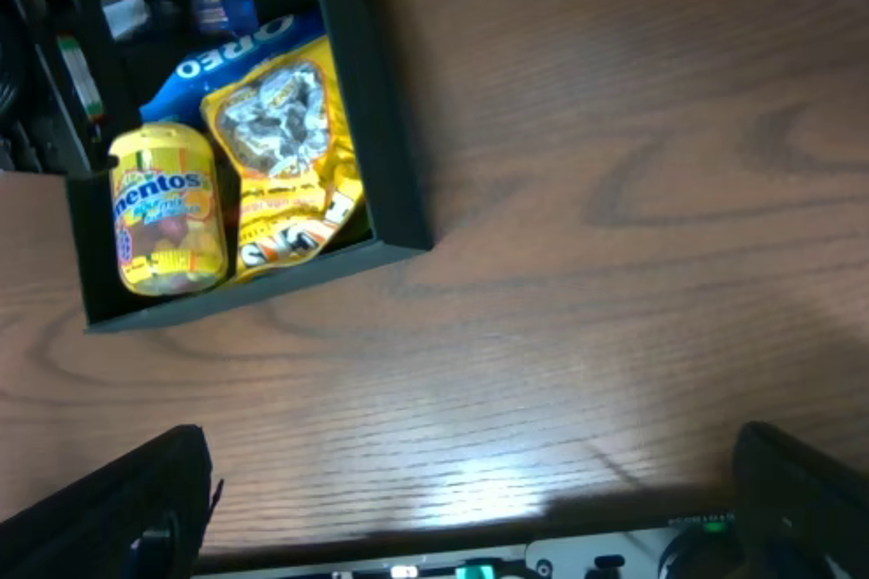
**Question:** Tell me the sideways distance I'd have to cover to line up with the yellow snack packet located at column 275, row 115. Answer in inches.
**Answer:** 4.4 to the left

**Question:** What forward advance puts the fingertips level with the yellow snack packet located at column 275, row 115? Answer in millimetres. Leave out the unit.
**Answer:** 265

